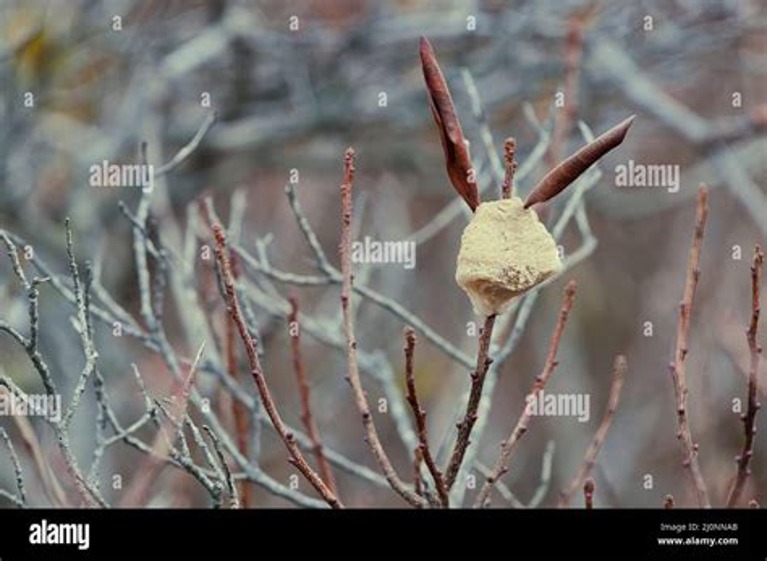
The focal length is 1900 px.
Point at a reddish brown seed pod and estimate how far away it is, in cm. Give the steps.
Position in the image: (449, 128)
Edges: (421, 37), (473, 209)
Size in pixels = sqrt((473 - 421)**2 + (209 - 37)**2) = 180 px
Actual size ~ 4.4 cm
Distance = focal length * actual size / size in pixels = 1900 * 4.4 / 180 = 46.4 cm
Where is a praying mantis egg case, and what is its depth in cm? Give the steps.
Position in the image: (504, 254)
Edges: (478, 312), (525, 209)
Size in pixels = sqrt((525 - 478)**2 + (312 - 209)**2) = 113 px
Actual size ~ 2.8 cm
Distance = focal length * actual size / size in pixels = 1900 * 2.8 / 113 = 47.1 cm
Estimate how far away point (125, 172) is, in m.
0.660
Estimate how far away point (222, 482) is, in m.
0.486
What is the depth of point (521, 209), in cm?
46.8
